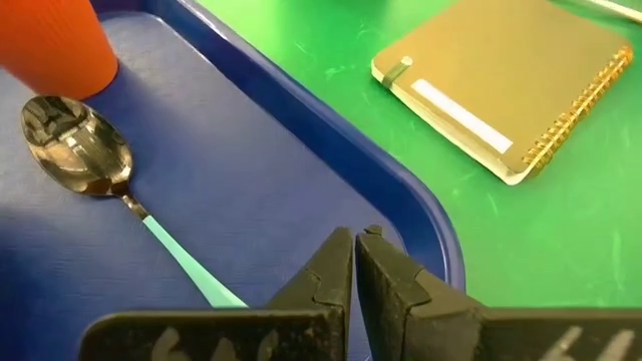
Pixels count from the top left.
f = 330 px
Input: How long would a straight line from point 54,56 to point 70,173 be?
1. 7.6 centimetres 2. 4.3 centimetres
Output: 1
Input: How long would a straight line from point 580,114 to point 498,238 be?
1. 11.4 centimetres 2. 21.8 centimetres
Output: 1
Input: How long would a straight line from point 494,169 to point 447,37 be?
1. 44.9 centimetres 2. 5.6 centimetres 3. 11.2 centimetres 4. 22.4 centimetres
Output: 3
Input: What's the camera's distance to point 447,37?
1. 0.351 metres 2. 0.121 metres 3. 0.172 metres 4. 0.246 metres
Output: 4
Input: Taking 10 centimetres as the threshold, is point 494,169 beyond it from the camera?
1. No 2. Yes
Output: 2
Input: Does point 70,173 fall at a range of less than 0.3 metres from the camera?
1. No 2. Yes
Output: 2
